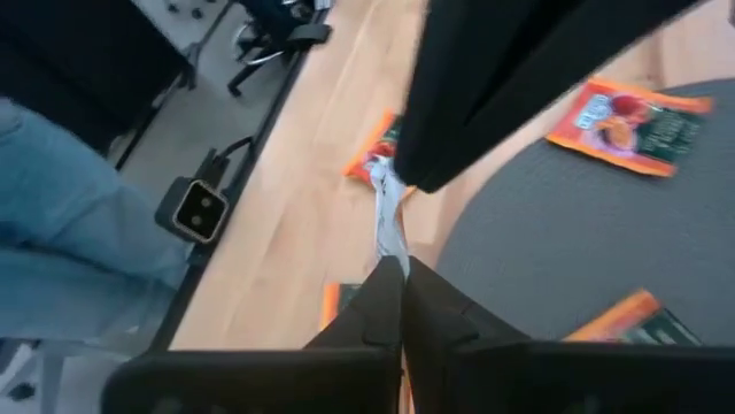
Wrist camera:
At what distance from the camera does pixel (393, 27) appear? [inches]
About 16.0 inches

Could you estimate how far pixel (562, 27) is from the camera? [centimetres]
About 6.1 centimetres

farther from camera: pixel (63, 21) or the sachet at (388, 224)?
Pixel (63, 21)

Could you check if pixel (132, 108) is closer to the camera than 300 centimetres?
Yes

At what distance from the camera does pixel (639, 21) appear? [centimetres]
About 6.0 centimetres

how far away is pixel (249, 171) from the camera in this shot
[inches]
About 14.6 inches

